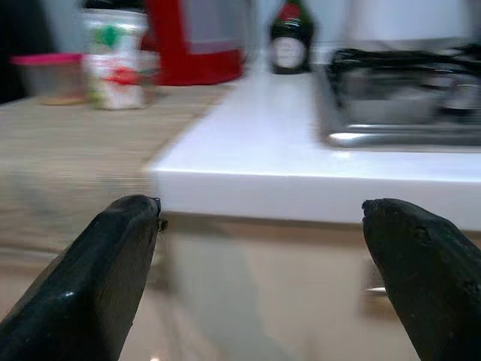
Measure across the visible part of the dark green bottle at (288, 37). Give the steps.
Actual size: about 8.2 cm
Opposite edges: (270, 37), (312, 37)
Size in the image = 312 - 270 = 42 px
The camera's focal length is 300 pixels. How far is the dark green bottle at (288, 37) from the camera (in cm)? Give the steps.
Depth = focal length * actual size / size in the image = 300 * 8.2 / 42 = 58.6 cm
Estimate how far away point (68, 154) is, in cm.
25.2
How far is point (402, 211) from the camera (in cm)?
8.2
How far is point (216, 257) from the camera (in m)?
0.26
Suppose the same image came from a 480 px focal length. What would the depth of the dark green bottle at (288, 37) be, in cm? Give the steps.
Depth = focal length * actual size / size in the image = 480 * 8.2 / 42 = 93.7 cm
